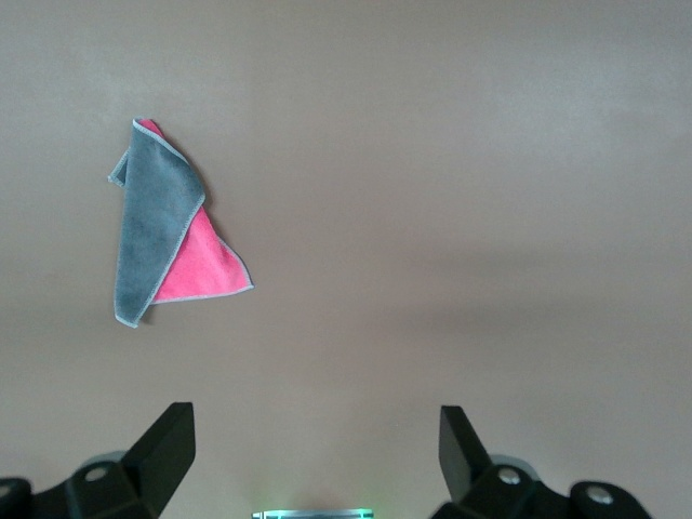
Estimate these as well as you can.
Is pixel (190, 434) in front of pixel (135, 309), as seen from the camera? yes
